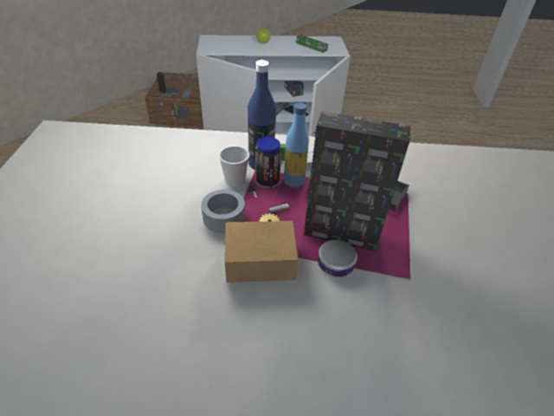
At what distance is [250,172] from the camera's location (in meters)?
1.153

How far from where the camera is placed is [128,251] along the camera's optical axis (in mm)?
927

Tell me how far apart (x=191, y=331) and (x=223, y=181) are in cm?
45.6

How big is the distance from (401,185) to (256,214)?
1.337 ft

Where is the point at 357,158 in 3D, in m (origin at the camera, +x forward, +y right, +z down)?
(0.791, 0.158, -0.097)

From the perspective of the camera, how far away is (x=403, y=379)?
2.409ft

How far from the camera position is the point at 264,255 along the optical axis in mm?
840

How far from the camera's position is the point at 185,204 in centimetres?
104.8

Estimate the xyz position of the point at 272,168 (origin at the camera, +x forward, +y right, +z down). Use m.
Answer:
(1.047, -0.012, -0.102)

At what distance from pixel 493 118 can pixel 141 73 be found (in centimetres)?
278.0

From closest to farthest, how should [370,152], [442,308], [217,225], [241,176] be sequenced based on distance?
[370,152]
[442,308]
[217,225]
[241,176]

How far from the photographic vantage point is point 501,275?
0.915 m

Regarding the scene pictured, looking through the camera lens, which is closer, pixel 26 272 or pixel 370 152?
pixel 370 152

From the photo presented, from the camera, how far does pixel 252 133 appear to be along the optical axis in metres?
1.076

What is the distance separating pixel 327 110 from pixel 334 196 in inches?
57.13

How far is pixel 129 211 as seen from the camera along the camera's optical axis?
1.023 meters

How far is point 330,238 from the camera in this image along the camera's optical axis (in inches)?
37.87

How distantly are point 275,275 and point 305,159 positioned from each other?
1.112 feet

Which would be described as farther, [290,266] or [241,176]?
[241,176]

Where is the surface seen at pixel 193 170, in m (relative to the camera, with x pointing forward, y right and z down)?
(1.150, -0.238, -0.107)

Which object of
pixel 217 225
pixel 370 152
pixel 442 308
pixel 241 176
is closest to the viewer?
pixel 370 152

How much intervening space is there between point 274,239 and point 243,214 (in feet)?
0.485
